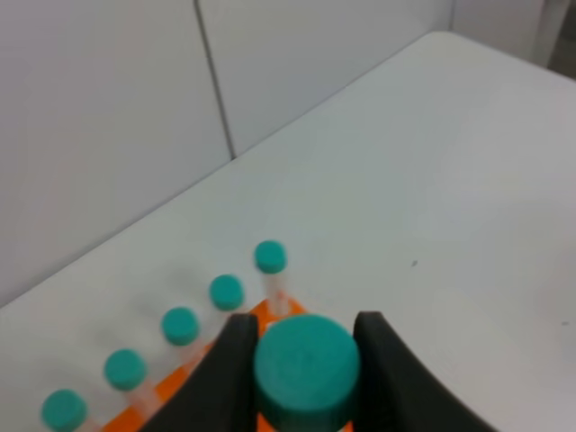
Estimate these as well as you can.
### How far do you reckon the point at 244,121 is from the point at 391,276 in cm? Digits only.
23.4

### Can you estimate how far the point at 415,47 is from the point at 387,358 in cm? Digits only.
67.6

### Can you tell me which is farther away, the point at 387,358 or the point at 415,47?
point at 415,47

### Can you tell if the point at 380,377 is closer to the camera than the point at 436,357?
yep

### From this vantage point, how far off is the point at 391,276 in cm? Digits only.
46.3

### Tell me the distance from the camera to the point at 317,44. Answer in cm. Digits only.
58.9

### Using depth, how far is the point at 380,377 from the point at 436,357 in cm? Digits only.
34.2

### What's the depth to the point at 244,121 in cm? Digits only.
57.9

